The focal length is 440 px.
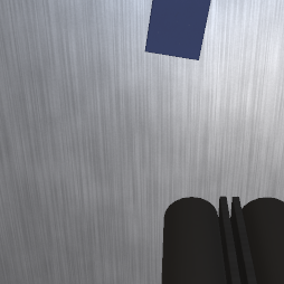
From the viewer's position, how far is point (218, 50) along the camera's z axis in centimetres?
21.7

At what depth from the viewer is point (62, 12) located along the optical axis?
214mm

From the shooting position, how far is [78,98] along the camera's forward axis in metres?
0.236

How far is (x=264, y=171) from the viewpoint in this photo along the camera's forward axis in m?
0.250

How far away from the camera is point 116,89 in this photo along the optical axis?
0.231m

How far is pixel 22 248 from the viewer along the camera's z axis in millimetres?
289

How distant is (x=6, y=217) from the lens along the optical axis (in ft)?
0.912

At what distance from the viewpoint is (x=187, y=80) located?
22.6 centimetres

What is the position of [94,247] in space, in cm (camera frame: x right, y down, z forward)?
(-2.9, 6.6, 28.6)

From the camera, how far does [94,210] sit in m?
0.271
